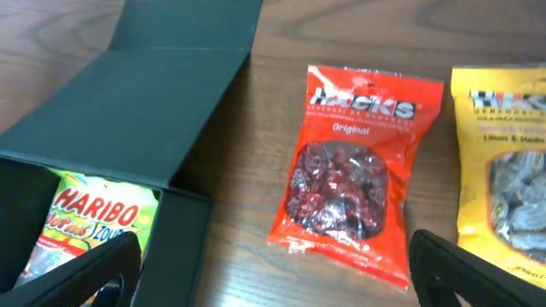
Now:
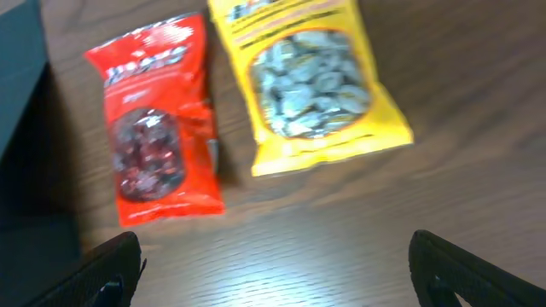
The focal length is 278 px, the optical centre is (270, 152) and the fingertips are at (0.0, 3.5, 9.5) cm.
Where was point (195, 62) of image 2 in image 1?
[423, 126]
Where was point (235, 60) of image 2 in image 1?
[470, 145]
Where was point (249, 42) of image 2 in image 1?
[497, 136]
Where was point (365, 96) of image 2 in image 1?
out of view
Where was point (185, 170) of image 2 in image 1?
[381, 226]
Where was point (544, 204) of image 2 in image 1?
out of view
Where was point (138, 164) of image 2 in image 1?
[322, 193]
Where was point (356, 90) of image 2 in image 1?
out of view
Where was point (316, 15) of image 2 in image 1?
out of view
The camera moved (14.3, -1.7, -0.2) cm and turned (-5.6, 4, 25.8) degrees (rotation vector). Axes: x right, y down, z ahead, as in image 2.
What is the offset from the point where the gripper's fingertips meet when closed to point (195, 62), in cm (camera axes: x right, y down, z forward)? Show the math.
Match in image 1: (423, 126)
Lens distortion: small
With the camera's turn undone = (423, 126) rotated by (5.6, -4, -25.8) degrees = (371, 41)
Parallax in x = 371 - 195 = 176 px
Pixels from centre = 371 - 270 = 101 px
Depth = (focal length * move right - pixels from centre * move ahead) / parallax = (278 * 14.3 - 101 * (-0.2)) / 176 = (3975.4 - (-20.2)) / 176 = 3995.6 / 176 = 22.7 cm
Right of the camera = (x - centre x) * depth / focal length = (195 - 270) * 22.7 / 278 = -6.1 cm
Down from the camera = (y - centre y) * depth / focal length = (62 - 152) * 22.7 / 278 = -7.3 cm
From the fingertips = (right, down, depth) - fingertips = (-6.1, -7.3, 22.7) - (0.0, 3.5, 9.5) = (-6.1, -10.8, 13.2) cm
Would the fingertips close on that exact spot? no
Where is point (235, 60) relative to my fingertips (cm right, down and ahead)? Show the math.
Match in image 1: (470, 145)
Lens distortion: small
With the camera's turn undone = (470, 145) rotated by (5.6, -4, -25.8) degrees = (418, 39)
Parallax in x = 418 - 235 = 183 px
Pixels from centre = 418 - 270 = 148 px
Depth = (focal length * move right - pixels from centre * move ahead) / parallax = (278 * 14.3 - 148 * (-0.2)) / 183 = (3975.4 - (-29.6)) / 183 = 4005 / 183 = 21.9 cm
Right of the camera = (x - centre x) * depth / focal length = (235 - 270) * 21.9 / 278 = -2.8 cm
Down from the camera = (y - centre y) * depth / focal length = (60 - 152) * 21.9 / 278 = -7.2 cm
From the fingertips = (right, down, depth) - fingertips = (-2.8, -7.2, 21.9) - (0.0, 3.5, 9.5) = (-2.8, -10.7, 12.4) cm
Would the fingertips close on that exact spot? no
